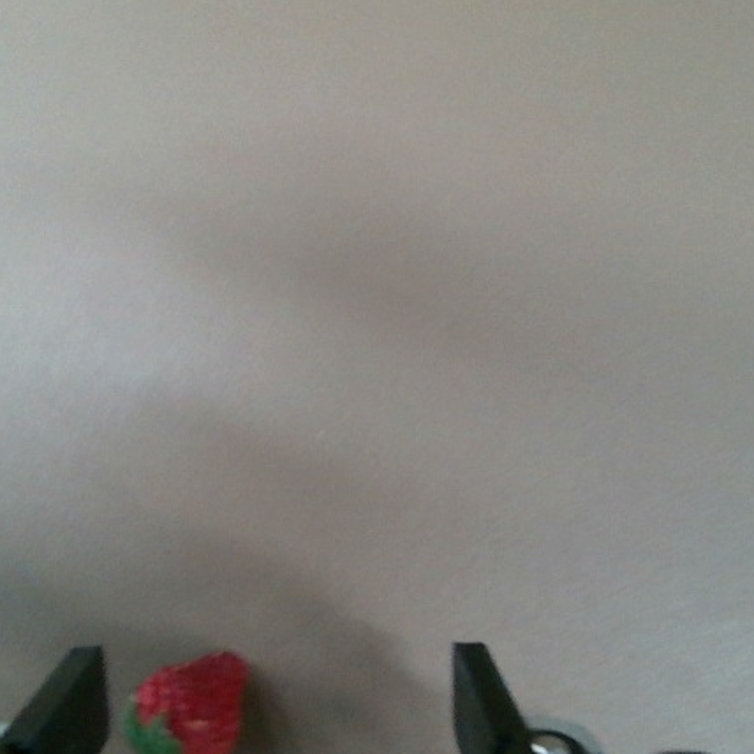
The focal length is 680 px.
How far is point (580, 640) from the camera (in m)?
0.19
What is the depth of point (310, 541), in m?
0.22
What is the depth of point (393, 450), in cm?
22.1
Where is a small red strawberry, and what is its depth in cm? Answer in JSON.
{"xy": [185, 712], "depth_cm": 18.0}
